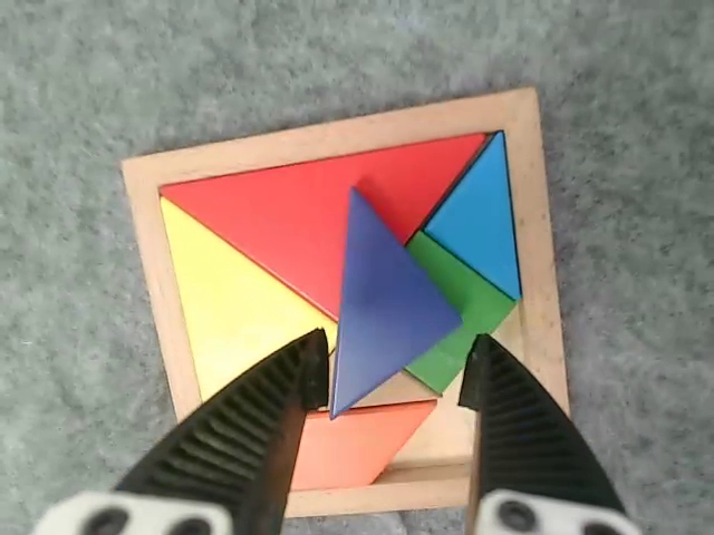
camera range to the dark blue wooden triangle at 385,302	15.0 cm
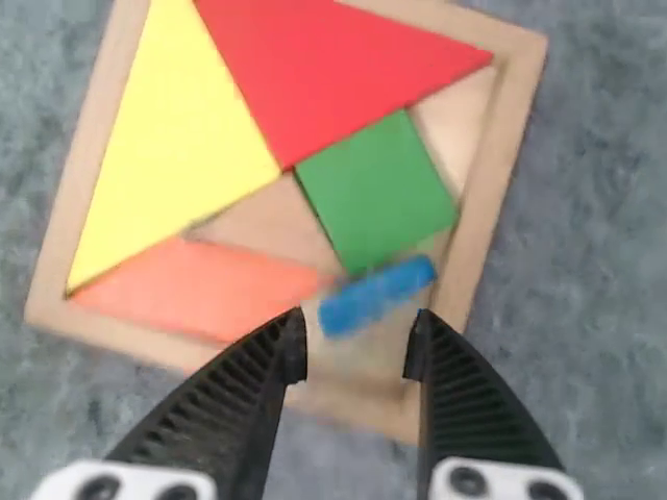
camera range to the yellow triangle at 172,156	14.8 cm
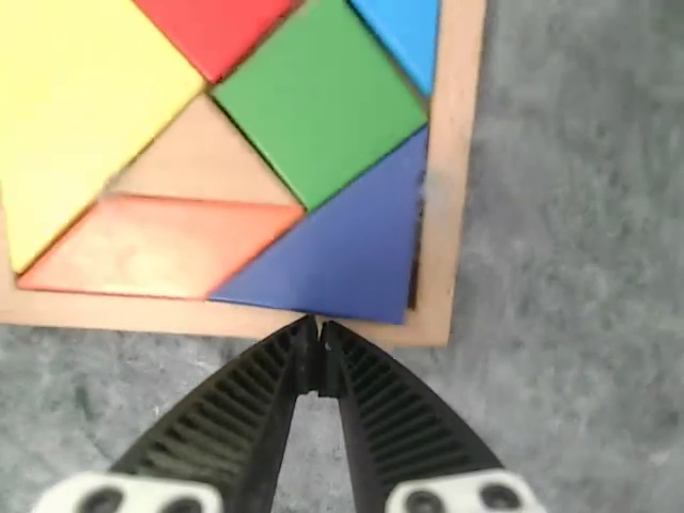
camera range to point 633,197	13.0 cm
